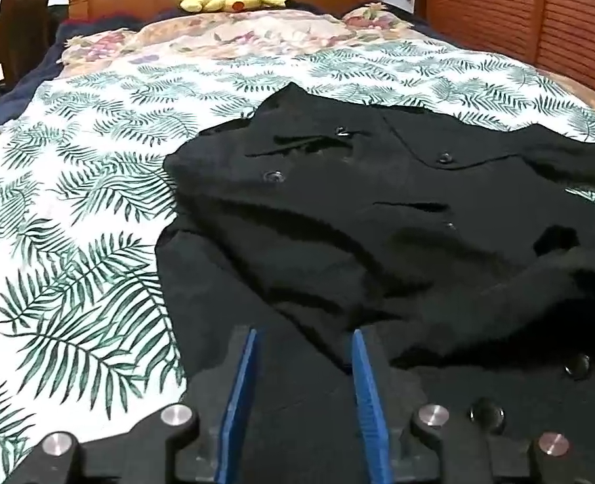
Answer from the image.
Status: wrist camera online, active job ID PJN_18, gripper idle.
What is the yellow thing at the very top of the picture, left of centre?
It looks like a plush toy.
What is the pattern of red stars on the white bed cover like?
It's green leaves, not red stars.
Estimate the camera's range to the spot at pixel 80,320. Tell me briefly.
Roughly 27.3 cm from the viewpoint.
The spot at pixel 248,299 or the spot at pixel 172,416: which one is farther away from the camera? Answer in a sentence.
The more distant is the spot at pixel 248,299.
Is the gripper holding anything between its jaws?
No, the jaws are open and empty.
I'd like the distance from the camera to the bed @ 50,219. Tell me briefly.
Roughly 38.0 cm from the viewpoint.
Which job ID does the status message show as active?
PJN_18
